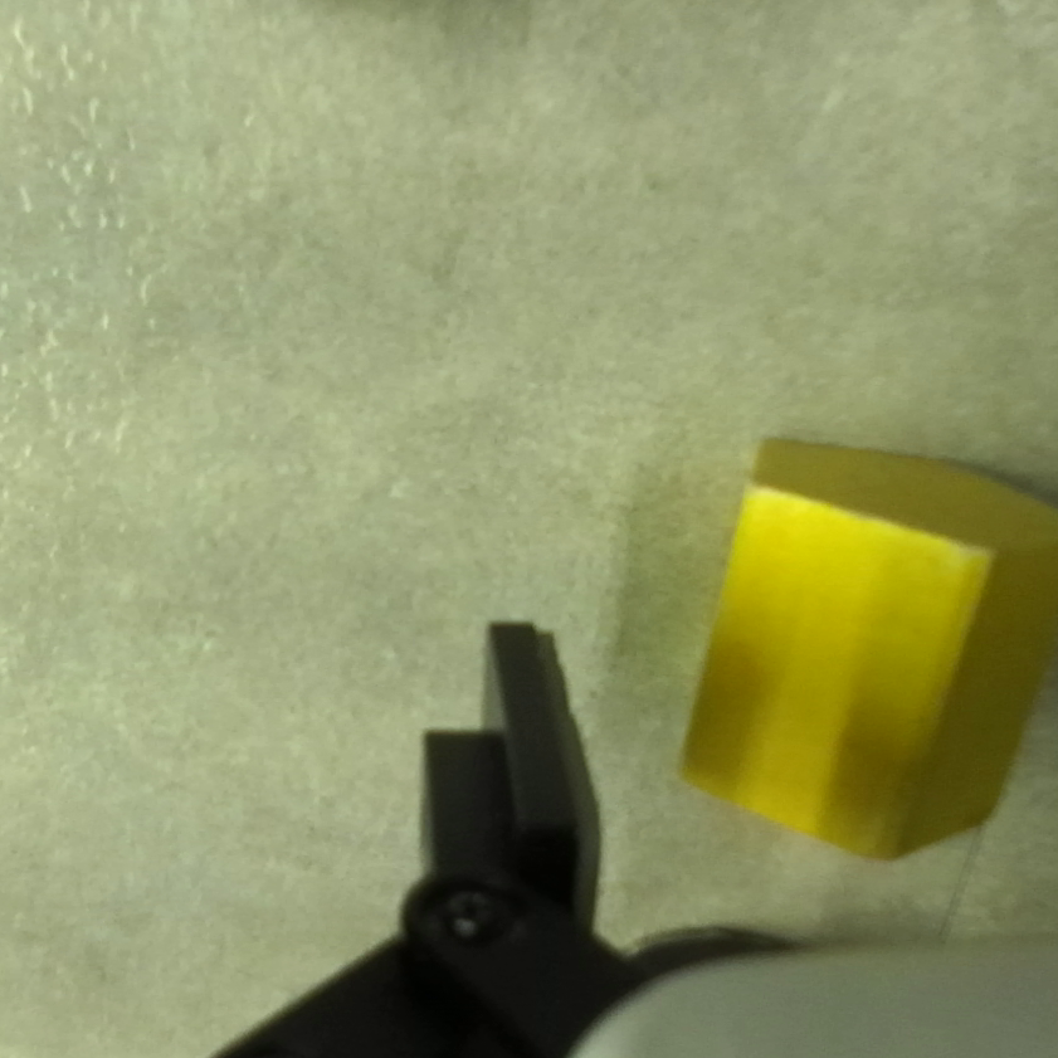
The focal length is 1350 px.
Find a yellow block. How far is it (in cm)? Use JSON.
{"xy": [901, 581], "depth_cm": 15.0}
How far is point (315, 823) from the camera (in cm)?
20.5
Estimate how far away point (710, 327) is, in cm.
17.4
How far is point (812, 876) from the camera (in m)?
0.21
